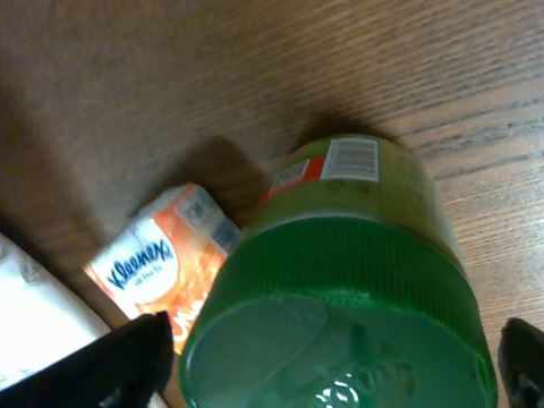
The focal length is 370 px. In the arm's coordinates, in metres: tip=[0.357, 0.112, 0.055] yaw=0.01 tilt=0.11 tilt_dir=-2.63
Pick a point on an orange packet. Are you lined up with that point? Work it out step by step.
Orange packet: at (155, 268)
Going straight down, the gripper lands at: (343, 213)
Gap right in the picture ~ -0.071 m
Gap up in the picture ~ -0.013 m
Picture right, in the arm's axes = (cos(yaw), sin(yaw)) = (cos(0.01), sin(0.01)) = (1.000, 0.010)
Picture up, in the arm's axes = (-sin(yaw), cos(yaw)) = (-0.010, 1.000)
Move = gap right * picture right + gap up * picture up = -0.071 * (1.000, 0.010) + (-0.013) * (-0.010, 1.000) = (-0.071, -0.014) m
New position = tip + move = (0.357, 0.112) + (-0.071, -0.014) = (0.286, 0.098) m
Distance to move = sqrt((-0.071)**2 + (-0.014)**2) = 0.072 m
Lined up (within 0.02 m)? 0.072 >= 0.02, so no
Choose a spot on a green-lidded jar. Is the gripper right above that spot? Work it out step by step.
Green-lidded jar: at (339, 326)
Going straight down, the gripper lands at: (343, 213)
Gap right in the picture ~ 0.004 m
Gap up in the picture ~ 0.026 m (measured in the arm's xy plane; from this camera angle, the point appears below the landing spot)
Picture right, in the arm's axes = (cos(yaw), sin(yaw)) = (cos(0.01), sin(0.01)) = (1.000, 0.010)
Picture up, in the arm's axes = (-sin(yaw), cos(yaw)) = (-0.010, 1.000)
Move = gap right * picture right + gap up * picture up = 0.004 * (1.000, 0.010) + 0.026 * (-0.010, 1.000) = (0.004, 0.026) m
New position = tip + move = (0.357, 0.112) + (0.004, 0.026) = (0.361, 0.138) m
Distance to move = sqrt(0.004**2 + 0.026**2) = 0.026 m
Lined up (within 0.02 m)? 0.026 >= 0.02, so no
